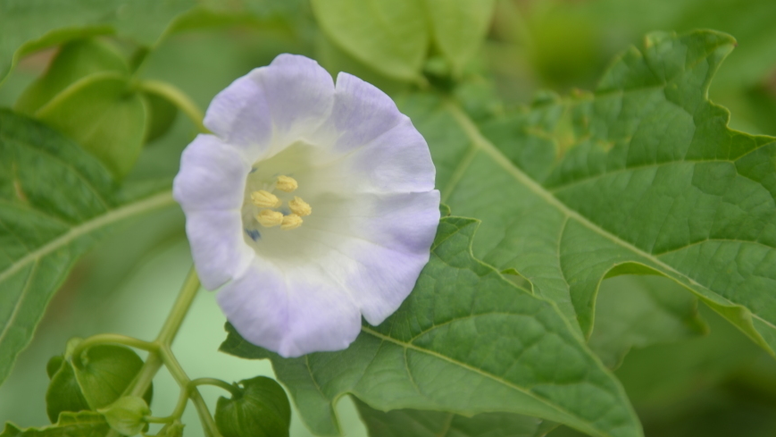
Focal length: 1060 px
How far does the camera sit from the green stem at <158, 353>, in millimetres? About 127 mm
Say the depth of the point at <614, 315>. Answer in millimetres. About 142 mm
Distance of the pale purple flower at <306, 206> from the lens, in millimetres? About 133 mm
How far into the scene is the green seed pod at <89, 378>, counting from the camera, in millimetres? About 121 mm
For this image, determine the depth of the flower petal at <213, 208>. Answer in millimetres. About 114 mm
